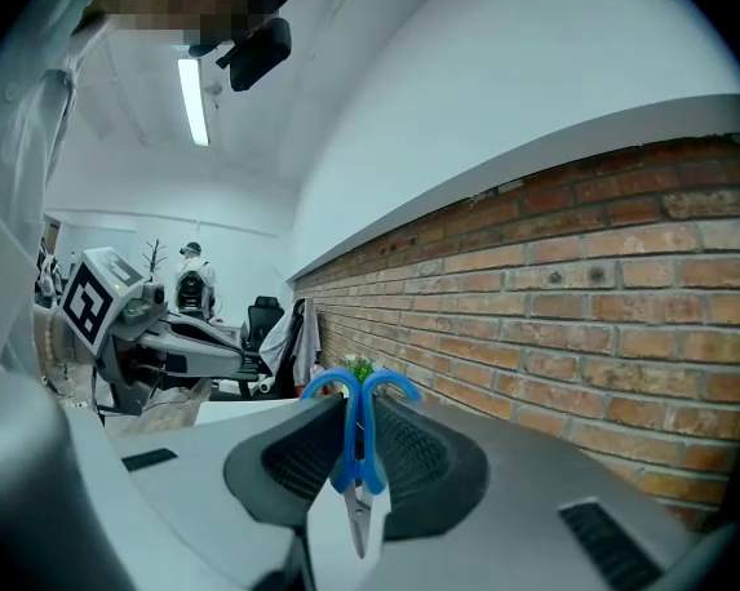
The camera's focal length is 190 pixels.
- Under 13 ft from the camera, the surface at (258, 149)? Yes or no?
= yes
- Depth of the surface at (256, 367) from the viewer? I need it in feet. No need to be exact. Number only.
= 4
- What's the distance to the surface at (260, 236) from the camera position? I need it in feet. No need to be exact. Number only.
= 9
